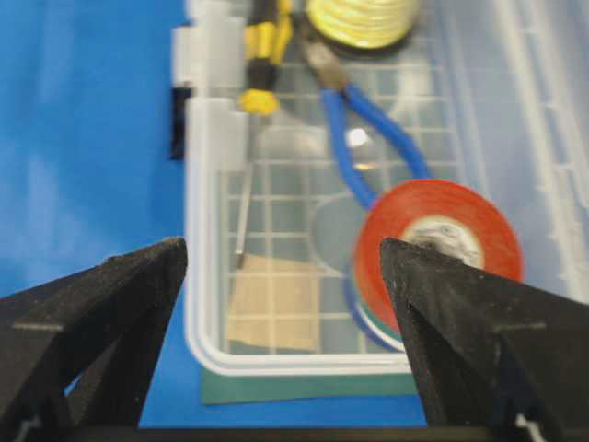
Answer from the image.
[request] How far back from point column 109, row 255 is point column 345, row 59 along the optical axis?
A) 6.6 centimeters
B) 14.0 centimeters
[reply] A)
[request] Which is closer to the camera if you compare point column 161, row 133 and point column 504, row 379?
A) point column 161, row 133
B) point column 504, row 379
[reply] B)
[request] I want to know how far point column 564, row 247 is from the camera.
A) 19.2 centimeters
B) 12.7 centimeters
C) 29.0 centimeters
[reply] C)
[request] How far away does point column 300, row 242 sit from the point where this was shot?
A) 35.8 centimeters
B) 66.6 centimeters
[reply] A)
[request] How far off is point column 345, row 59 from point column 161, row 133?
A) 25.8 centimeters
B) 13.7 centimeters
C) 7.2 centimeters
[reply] B)
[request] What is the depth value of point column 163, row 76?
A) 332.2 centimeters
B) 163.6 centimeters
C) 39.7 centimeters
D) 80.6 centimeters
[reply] C)
